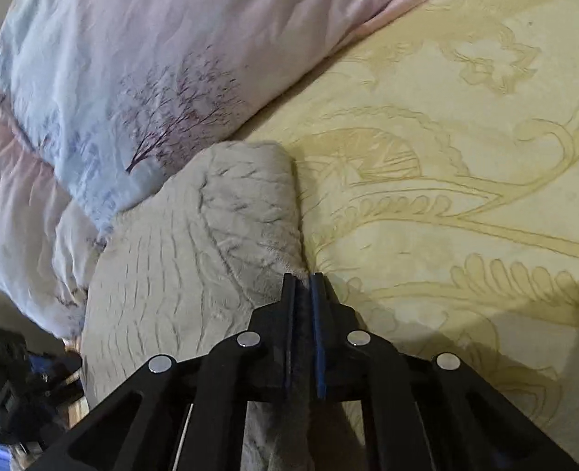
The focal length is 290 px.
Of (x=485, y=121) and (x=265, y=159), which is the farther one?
(x=265, y=159)

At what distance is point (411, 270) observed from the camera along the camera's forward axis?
10.2 centimetres

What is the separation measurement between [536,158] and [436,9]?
0.134 m

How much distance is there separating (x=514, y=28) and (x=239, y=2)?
6.65 inches

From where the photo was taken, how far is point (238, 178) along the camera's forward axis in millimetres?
154

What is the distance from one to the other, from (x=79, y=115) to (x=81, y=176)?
0.078 metres

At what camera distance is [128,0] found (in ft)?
0.420

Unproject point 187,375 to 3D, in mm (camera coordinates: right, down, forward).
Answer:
(-30, 41, 73)

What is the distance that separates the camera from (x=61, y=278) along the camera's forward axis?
381mm

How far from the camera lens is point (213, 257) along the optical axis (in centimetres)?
13.7

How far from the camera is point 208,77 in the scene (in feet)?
0.565

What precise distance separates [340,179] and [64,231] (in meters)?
0.409

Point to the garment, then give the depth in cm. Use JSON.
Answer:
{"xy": [193, 243], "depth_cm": 14.7}

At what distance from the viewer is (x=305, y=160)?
0.163 m

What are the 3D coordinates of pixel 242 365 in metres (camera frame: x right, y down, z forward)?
(-0.013, 0.036, 0.073)

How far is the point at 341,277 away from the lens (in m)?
0.121

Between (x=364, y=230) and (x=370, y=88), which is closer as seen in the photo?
(x=364, y=230)

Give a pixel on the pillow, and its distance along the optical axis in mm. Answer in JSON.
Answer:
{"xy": [141, 46], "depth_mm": 152}

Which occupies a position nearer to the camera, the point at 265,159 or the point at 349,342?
the point at 349,342
